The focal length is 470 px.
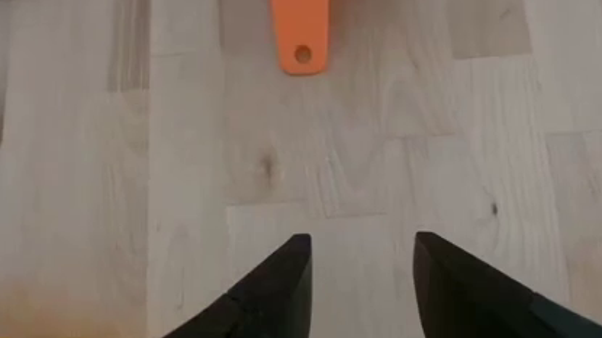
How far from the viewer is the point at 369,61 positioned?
282 mm

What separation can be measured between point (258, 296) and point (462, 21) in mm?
259

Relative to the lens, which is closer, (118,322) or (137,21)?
(118,322)

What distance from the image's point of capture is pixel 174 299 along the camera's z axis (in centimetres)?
26.4

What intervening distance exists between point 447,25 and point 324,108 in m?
0.091

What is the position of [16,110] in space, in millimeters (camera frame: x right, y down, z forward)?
(-178, -36, 297)

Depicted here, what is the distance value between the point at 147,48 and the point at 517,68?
0.227 metres

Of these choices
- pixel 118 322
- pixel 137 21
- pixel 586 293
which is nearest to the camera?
pixel 586 293

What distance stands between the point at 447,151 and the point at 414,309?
0.091 m

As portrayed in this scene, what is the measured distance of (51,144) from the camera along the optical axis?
11.41 inches

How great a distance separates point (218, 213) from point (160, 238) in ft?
0.119

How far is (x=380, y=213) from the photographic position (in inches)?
10.35

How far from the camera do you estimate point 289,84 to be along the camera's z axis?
284 millimetres

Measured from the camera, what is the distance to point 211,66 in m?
0.291

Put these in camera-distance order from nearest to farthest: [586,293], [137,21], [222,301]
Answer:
[222,301]
[586,293]
[137,21]

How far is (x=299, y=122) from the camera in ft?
0.913

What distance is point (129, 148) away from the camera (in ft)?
0.934

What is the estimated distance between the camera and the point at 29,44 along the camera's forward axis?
30.6cm

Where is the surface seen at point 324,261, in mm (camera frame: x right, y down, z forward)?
(13, 52, 260)

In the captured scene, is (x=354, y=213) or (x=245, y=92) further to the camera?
(x=245, y=92)

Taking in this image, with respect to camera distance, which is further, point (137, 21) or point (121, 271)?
point (137, 21)

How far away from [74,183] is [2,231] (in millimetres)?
51

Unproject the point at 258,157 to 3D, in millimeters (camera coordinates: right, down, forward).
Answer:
(-24, -7, 276)
